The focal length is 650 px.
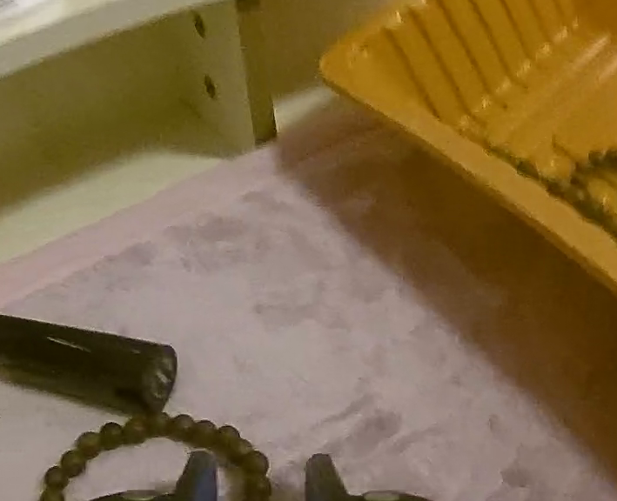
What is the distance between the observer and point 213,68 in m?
0.303

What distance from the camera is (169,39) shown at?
331mm

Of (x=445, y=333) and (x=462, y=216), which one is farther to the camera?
(x=462, y=216)

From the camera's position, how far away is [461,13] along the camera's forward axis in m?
0.279

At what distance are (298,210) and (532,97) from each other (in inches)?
5.01

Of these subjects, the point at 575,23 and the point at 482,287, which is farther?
the point at 575,23

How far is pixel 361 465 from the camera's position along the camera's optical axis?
0.573ft

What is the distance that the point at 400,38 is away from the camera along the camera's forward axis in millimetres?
269

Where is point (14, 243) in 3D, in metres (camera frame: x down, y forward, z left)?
(-0.005, 0.277, 0.132)

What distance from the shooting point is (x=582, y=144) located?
0.266 metres

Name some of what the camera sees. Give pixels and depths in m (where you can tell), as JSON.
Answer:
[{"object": "counter", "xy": [367, 315], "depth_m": 0.218}, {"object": "black cylinder", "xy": [79, 357], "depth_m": 0.196}, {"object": "tray", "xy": [454, 18], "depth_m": 0.277}, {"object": "beaded bracelet", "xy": [141, 444]}]

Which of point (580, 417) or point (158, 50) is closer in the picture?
point (580, 417)

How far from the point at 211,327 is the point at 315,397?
46 mm

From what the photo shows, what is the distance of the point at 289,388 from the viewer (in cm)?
19.7

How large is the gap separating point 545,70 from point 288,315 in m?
0.184

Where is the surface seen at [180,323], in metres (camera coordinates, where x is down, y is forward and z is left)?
(0.025, 0.222, 0.044)

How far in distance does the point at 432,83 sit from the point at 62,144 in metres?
0.191

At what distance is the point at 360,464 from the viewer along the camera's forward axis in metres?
0.175
